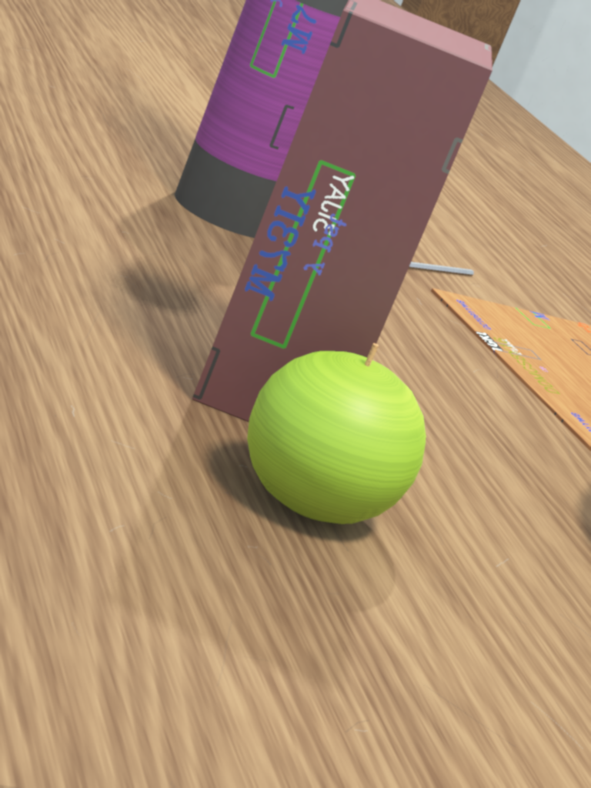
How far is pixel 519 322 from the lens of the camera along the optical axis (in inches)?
46.65

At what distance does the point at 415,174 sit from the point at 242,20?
1.115ft

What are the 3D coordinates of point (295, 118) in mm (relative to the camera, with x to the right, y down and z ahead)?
(0, -172, 1110)

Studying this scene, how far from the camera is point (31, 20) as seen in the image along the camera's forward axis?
146.5 cm

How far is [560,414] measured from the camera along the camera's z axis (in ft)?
3.41

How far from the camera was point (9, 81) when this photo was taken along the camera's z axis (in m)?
1.26

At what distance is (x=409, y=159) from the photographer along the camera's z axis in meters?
0.81

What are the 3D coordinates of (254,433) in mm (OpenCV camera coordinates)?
(-18, 17, 767)

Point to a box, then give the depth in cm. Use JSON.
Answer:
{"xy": [348, 198], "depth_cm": 81.6}

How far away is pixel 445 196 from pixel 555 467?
1.722 ft

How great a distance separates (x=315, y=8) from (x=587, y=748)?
0.55 meters

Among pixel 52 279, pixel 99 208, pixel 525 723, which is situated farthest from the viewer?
pixel 99 208

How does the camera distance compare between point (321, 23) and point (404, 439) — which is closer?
point (404, 439)

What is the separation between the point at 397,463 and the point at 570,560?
0.14 metres

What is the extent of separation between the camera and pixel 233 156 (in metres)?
1.12

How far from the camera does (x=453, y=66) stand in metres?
0.79

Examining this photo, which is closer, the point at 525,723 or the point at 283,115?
the point at 525,723

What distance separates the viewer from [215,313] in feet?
3.22
